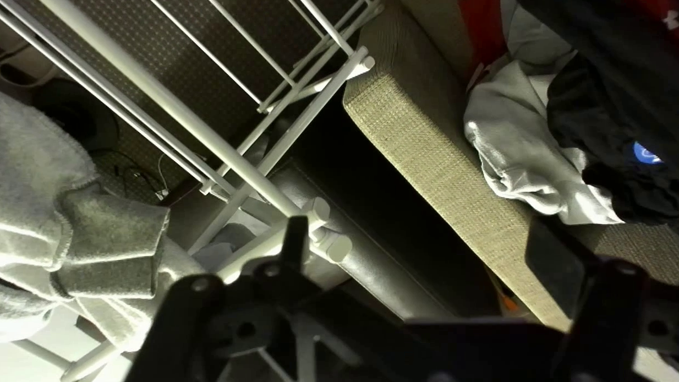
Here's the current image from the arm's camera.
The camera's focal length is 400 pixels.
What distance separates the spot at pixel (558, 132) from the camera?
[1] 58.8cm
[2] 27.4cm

1

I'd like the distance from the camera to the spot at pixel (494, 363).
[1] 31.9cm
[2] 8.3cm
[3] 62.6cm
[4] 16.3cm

2

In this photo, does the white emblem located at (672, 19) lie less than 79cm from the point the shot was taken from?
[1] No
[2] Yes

2

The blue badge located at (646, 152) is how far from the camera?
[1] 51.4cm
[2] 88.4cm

1

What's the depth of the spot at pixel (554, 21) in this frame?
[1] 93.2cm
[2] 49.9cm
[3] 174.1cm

2

